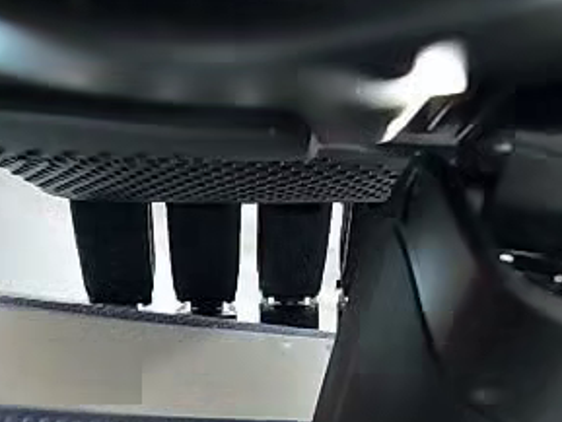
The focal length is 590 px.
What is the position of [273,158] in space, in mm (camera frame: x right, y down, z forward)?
(-1, -5, 64)

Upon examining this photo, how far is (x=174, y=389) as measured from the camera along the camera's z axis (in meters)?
0.103

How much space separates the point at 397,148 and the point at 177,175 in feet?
0.127

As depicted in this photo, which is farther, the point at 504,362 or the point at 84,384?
the point at 84,384

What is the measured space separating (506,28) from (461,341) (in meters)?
0.026

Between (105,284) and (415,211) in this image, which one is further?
(105,284)

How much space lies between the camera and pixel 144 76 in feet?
0.177

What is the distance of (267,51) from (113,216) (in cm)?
8.4

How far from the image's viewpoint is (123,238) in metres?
0.130

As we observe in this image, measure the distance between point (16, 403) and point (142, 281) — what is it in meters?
0.048

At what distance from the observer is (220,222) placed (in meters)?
0.129

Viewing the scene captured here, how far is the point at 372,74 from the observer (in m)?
0.054

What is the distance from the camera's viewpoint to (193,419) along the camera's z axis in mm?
98

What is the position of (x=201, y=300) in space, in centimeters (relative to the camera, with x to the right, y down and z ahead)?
(-2.0, 2.2, 14.3)

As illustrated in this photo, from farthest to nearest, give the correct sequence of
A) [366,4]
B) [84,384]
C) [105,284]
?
[105,284] → [84,384] → [366,4]

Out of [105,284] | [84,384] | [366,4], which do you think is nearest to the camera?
[366,4]

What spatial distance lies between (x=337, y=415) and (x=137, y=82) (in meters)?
0.044

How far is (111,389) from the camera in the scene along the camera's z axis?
10.0 cm

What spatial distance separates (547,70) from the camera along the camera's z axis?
0.054 metres

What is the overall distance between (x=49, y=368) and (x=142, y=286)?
0.040m

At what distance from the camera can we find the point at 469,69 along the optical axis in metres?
0.054

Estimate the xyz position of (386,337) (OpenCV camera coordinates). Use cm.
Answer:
(1.1, 1.3, 6.1)
